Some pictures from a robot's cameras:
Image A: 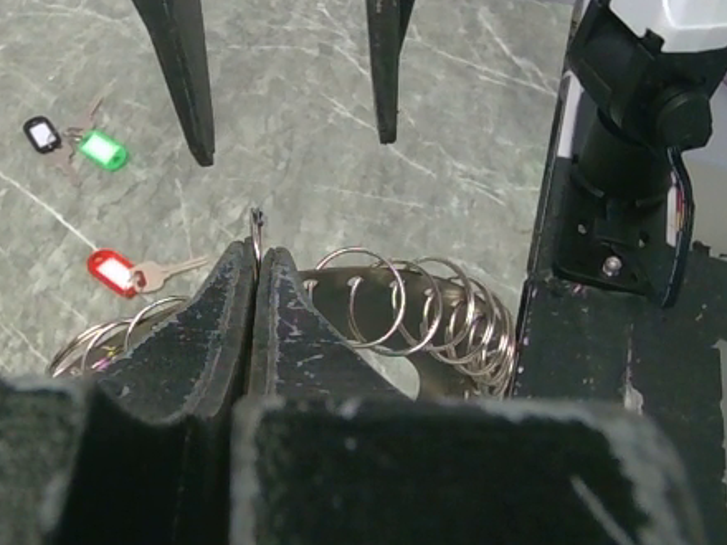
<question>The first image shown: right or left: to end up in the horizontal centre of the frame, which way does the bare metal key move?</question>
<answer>right</answer>
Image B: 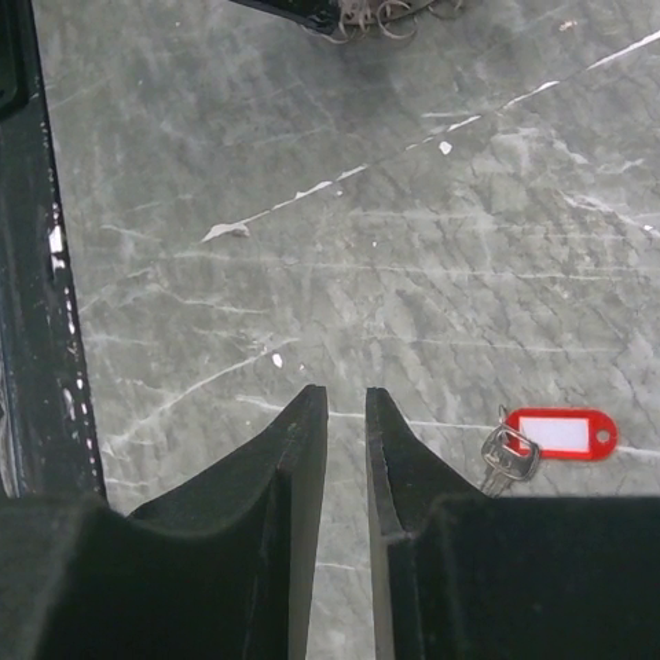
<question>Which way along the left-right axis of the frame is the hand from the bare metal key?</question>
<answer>left</answer>
